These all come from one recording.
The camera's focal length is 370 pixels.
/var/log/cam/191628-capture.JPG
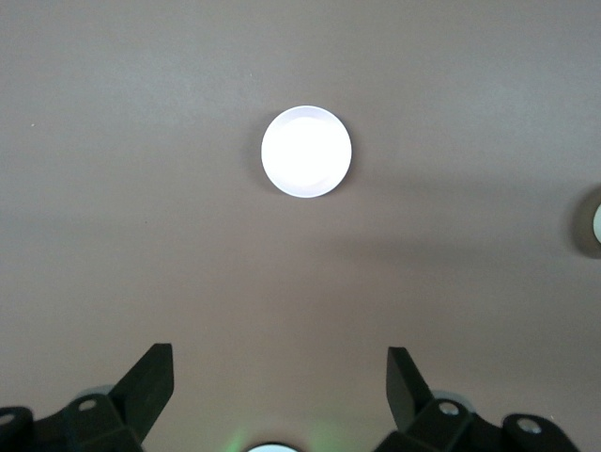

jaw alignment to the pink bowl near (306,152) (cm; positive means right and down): (+1.4, -14.1)
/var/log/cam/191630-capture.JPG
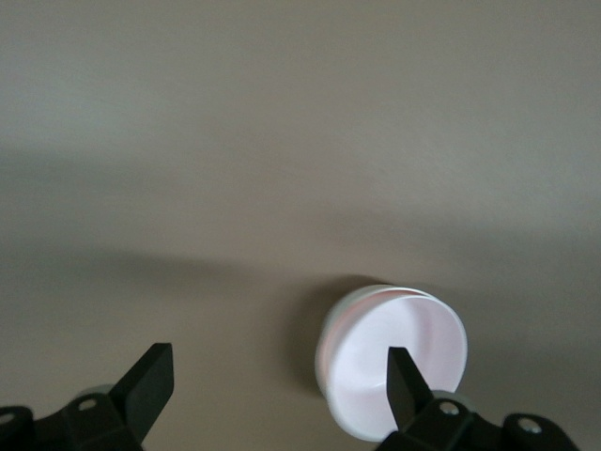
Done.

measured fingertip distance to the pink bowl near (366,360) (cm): 15.2
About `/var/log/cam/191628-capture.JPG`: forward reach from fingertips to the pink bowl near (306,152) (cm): 36.9
